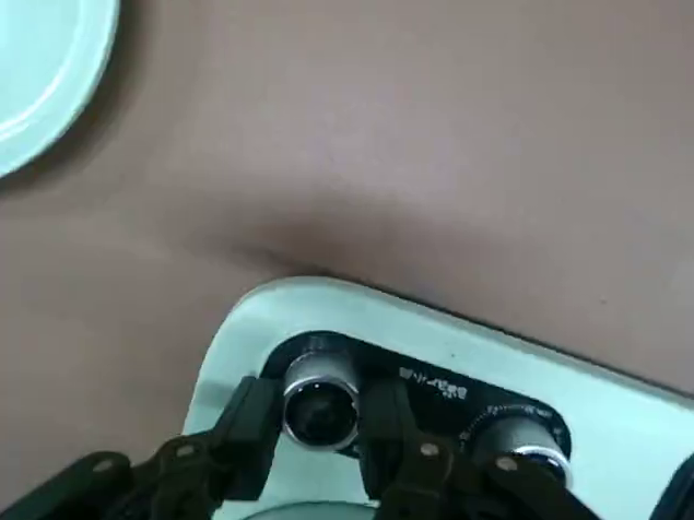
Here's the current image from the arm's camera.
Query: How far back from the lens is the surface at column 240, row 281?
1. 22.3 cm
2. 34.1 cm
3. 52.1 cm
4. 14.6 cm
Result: 1. 22.3 cm
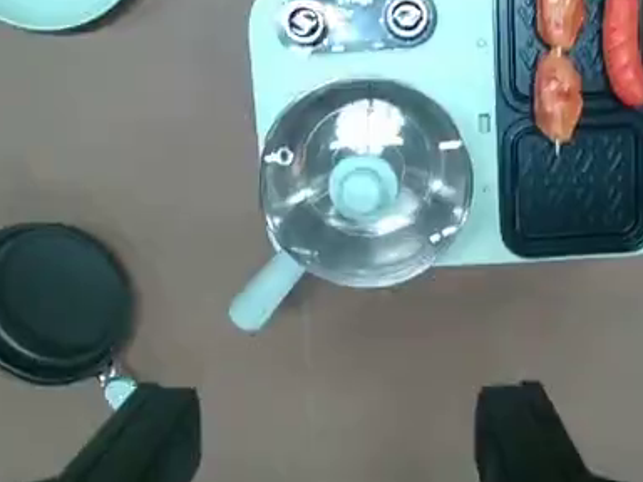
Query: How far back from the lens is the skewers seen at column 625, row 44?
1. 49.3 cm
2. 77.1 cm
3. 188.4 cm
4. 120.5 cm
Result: 1. 49.3 cm
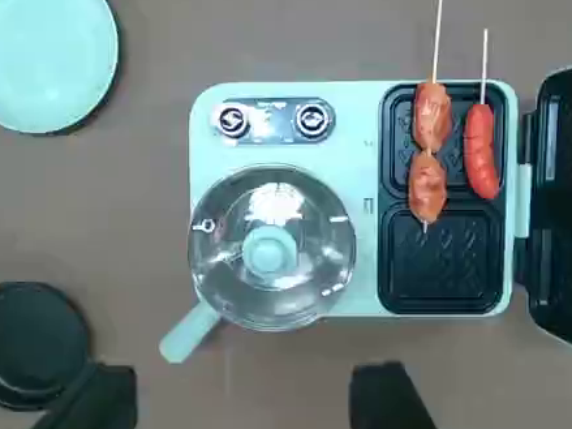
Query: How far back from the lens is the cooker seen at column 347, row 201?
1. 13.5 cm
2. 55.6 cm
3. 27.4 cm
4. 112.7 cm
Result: 2. 55.6 cm
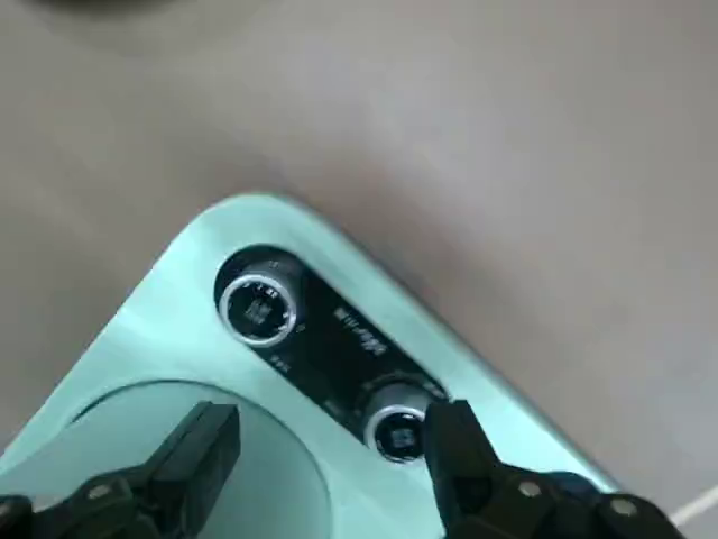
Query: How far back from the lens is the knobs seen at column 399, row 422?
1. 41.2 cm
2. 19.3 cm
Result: 2. 19.3 cm
